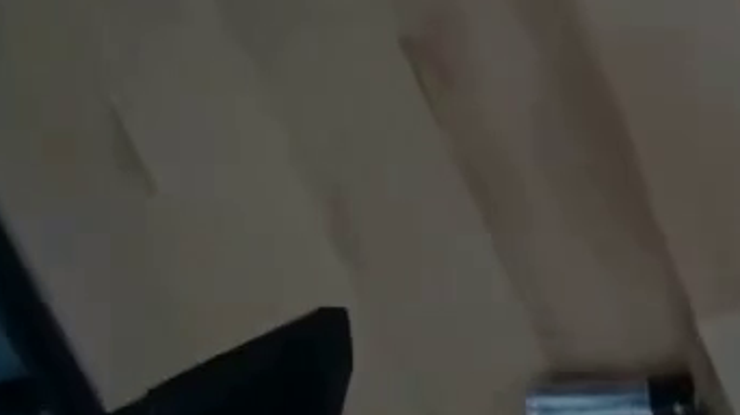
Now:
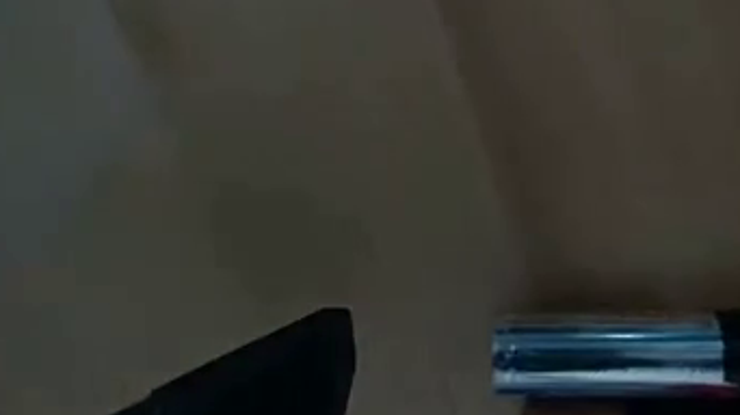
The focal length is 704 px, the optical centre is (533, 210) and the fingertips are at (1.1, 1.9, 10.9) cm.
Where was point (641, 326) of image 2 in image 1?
[607, 386]
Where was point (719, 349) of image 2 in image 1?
[647, 396]
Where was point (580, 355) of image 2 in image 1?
[574, 405]
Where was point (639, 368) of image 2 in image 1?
[605, 409]
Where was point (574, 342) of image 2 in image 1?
[570, 398]
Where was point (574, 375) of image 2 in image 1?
out of view
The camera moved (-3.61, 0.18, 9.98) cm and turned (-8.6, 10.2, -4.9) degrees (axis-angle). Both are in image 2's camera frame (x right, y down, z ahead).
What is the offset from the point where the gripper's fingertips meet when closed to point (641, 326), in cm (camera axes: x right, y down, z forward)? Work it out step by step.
Same point in image 1: (607, 386)
Lens distortion: small
Without the rotation = (607, 386) rotated by (8.6, -10.2, 4.9) degrees = (470, 277)
Shift in x = 470 - 641 = -171 px
Pixels from centre = 470 - 533 = -63 px
Depth = (focal length * move right - pixels from centre * move ahead) / shift = (704 * (-3.61) - (-63) * 9.98) / (-171) = (-2541.44 - (-628.74)) / (-171) = -1912.7 / (-171) = 11.2 cm
Right of the camera = (x - centre x) * depth / focal length = (641 - 533) * 11.2 / 704 = 1.7 cm
Down from the camera = (y - centre y) * depth / focal length = (326 - 210) * 11.2 / 704 = 1.8 cm
Offset = (right, down, depth) - fingertips = (1.7, 1.8, 11.2) - (1.1, 1.9, 10.9) = (0.6, -0.1, 0.3) cm
Would closing now pinch that exact spot? yes
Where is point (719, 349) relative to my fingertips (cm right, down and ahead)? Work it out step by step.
Same point in image 1: (647, 396)
Lens distortion: small
Without the rotation = (647, 396) rotated by (8.6, -10.2, 4.9) degrees = (508, 288)
Shift in x = 508 - 719 = -211 px
Pixels from centre = 508 - 533 = -25 px
Depth = (focal length * move right - pixels from centre * move ahead) / shift = (704 * (-3.61) - (-25) * 9.98) / (-211) = (-2541.44 - (-249.5)) / (-211) = -2291.94 / (-211) = 10.9 cm
Right of the camera = (x - centre x) * depth / focal length = (719 - 533) * 10.9 / 704 = 2.9 cm
Down from the camera = (y - centre y) * depth / focal length = (349 - 210) * 10.9 / 704 = 2.2 cm
Offset = (right, down, depth) - fingertips = (2.9, 2.2, 10.9) - (1.1, 1.9, 10.9) = (1.8, 0.3, 0.0) cm
Would closing now pinch that exact spot? yes
